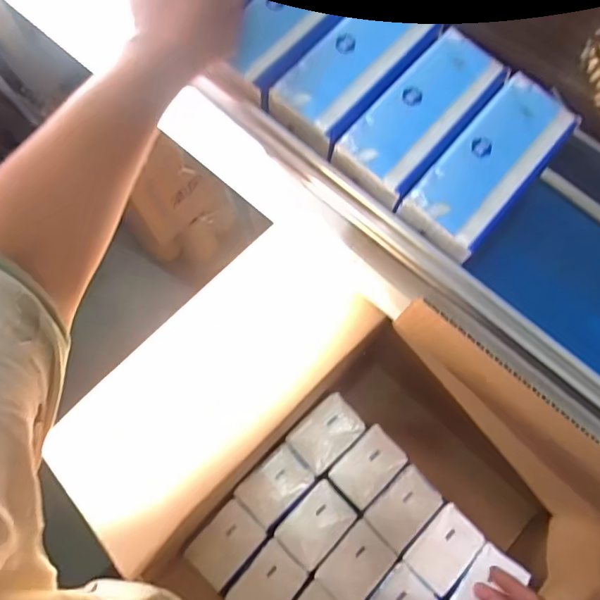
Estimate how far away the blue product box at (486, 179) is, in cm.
36.4
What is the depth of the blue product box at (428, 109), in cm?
37.7
